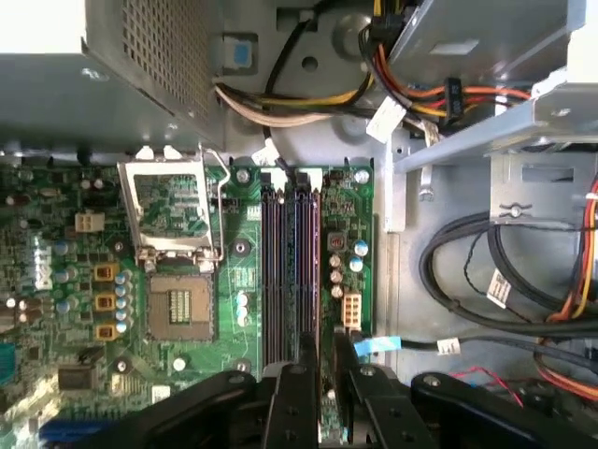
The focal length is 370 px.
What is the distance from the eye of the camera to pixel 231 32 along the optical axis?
227 mm

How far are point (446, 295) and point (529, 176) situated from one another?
94 millimetres

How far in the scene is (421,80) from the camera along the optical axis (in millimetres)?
204

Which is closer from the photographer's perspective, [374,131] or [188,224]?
[374,131]

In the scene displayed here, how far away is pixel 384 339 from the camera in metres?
0.214

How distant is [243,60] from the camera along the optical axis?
0.228 metres

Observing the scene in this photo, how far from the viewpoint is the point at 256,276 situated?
8.94 inches

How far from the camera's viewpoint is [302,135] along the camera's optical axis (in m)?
0.231

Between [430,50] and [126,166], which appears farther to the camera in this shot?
[126,166]

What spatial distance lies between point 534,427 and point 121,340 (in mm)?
221

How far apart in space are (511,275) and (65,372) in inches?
10.81

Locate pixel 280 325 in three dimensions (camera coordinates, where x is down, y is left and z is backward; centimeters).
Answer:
(5.9, 1.1, -22.3)

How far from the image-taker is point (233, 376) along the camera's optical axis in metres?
0.105

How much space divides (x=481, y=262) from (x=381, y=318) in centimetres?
7.5

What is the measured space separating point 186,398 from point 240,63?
0.651 ft

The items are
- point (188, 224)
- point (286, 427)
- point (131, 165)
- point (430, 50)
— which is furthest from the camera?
point (188, 224)

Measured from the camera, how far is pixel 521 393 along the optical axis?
0.220 metres

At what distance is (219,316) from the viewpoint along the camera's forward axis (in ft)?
0.748

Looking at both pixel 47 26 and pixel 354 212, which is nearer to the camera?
pixel 47 26

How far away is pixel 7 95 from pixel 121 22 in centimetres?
4.7

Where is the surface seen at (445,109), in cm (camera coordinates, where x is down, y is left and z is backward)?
(-6.5, -7.9, -20.0)

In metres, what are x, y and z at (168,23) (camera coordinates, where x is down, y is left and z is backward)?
(-0.074, 0.048, -0.133)

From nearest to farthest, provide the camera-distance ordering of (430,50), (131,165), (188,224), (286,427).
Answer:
(286,427) → (430,50) → (131,165) → (188,224)
